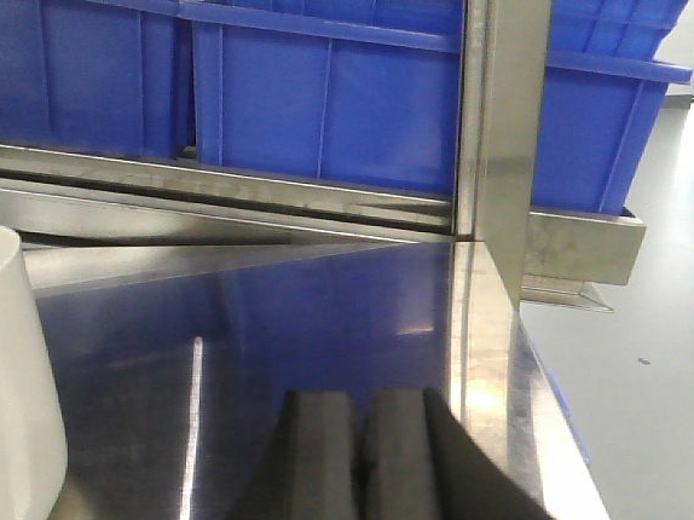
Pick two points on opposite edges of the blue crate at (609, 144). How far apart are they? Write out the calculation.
Physical span ≈ 13.8 cm
Opposite edges: (602, 212), (620, 58)
Span in the image = √((620 − 602)² + (212 − 58)²) = 155 px
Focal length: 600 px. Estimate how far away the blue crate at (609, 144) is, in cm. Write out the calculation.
Distance = focal length × physical span / span in the image = 600 × 13.8 / 155 = 53.4 cm
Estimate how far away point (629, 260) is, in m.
0.573
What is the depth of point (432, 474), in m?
0.090
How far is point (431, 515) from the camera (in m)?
0.082
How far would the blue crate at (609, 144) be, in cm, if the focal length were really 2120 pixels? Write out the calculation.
Distance = focal length × physical span / span in the image = 2120 × 13.8 / 155 = 188.7 cm
